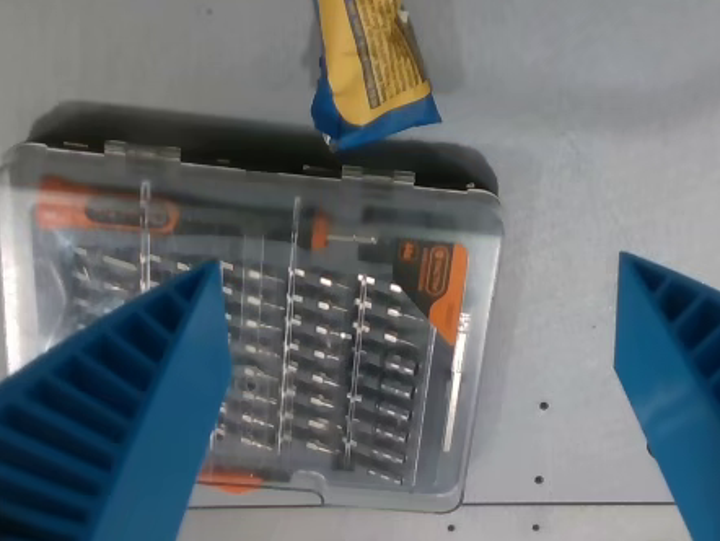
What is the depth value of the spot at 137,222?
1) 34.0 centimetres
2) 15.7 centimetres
1
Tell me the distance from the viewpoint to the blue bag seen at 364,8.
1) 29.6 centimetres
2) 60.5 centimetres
1
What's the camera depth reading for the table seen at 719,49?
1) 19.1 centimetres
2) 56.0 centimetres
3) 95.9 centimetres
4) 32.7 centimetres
4
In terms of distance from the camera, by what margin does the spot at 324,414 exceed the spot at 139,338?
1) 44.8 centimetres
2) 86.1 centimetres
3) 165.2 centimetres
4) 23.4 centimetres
4
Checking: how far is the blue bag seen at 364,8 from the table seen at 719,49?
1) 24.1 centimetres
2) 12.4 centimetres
2
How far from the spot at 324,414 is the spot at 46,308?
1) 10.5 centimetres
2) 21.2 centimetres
1
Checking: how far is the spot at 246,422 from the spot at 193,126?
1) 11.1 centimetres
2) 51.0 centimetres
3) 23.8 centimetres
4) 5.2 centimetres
1
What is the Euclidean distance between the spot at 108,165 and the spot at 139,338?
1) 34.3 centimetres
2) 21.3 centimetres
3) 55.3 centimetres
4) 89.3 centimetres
2
